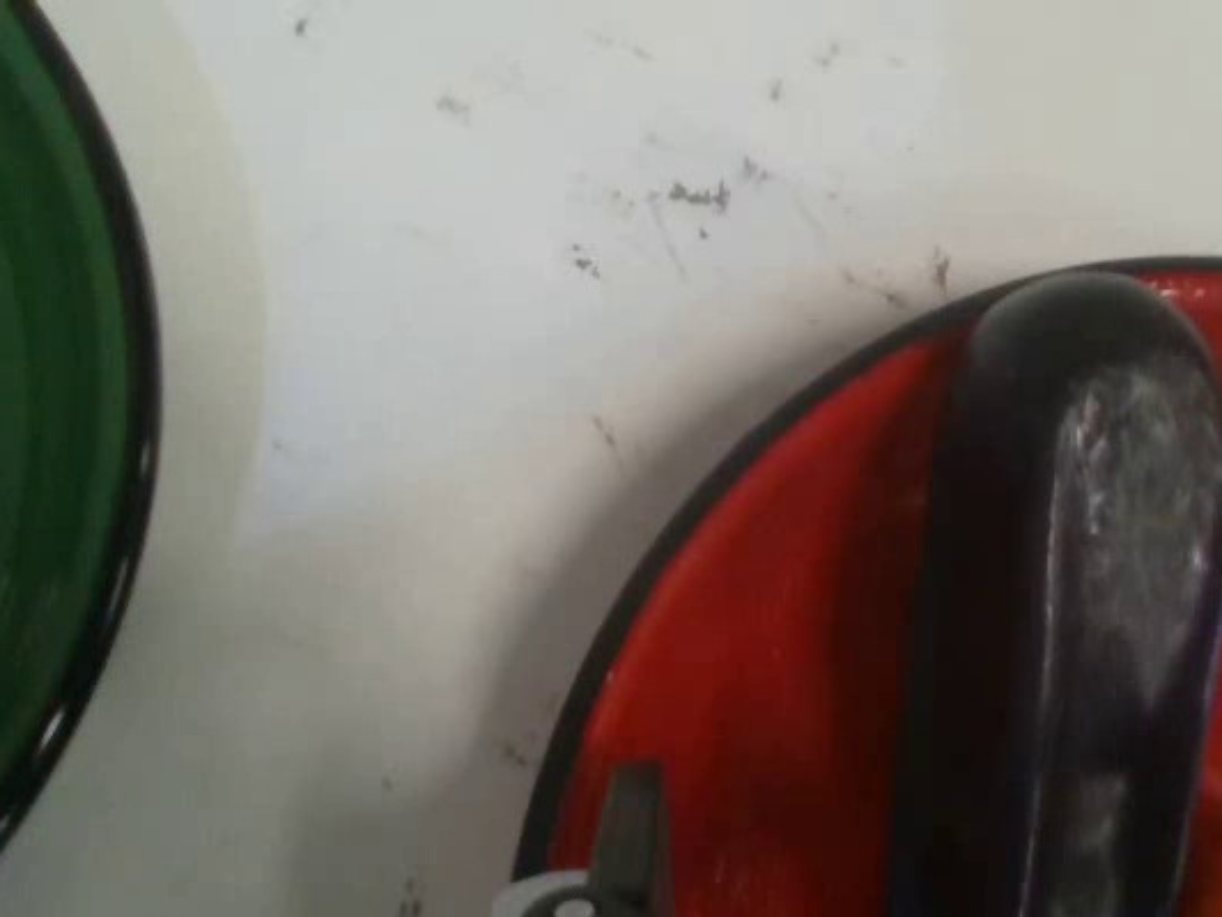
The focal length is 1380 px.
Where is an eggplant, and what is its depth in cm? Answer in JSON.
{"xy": [1080, 619], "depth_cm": 20.1}
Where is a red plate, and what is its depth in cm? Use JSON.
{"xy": [736, 667], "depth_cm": 23.2}
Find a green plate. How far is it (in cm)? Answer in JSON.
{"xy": [37, 458], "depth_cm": 21.5}
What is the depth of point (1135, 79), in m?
0.289
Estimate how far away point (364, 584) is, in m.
0.238
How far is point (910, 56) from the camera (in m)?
0.280
